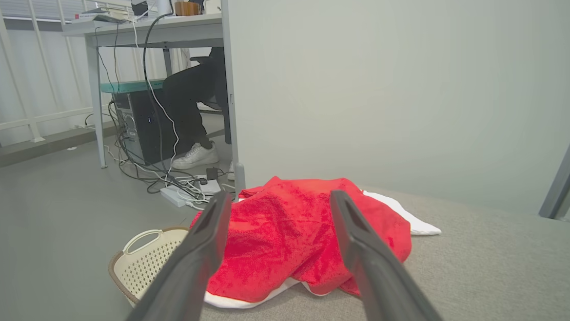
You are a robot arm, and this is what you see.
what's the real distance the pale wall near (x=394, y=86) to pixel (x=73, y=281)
1.123 metres
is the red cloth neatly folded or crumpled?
crumpled in a heap
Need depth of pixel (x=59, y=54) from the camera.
1.894 metres
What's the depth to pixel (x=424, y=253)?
0.322 metres
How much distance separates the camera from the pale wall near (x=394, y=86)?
0.687 metres
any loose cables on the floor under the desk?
yes, a tangle of them
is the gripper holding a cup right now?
No, there's no cup between the gripper fingers.
